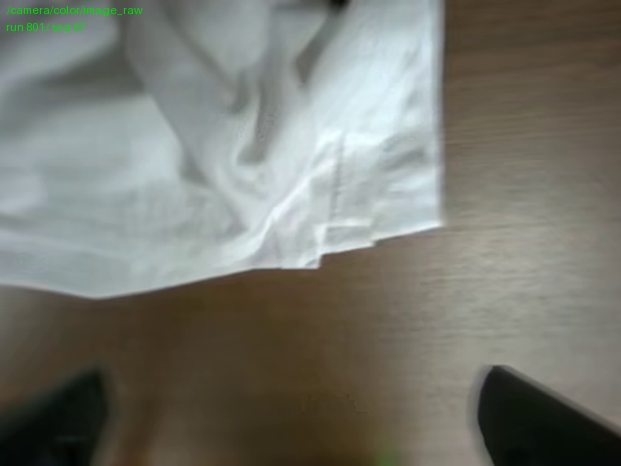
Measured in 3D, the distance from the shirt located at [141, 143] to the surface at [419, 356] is 7.5 inches.
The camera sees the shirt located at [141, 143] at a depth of 7.4 inches.
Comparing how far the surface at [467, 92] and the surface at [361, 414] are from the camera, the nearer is the surface at [467, 92].
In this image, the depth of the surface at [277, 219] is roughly 8.1 inches.
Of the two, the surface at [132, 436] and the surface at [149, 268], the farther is the surface at [132, 436].
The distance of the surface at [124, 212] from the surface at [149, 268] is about 1.3 inches.
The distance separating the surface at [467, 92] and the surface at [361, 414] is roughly 8.0 inches.
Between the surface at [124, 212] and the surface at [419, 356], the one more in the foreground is the surface at [124, 212].
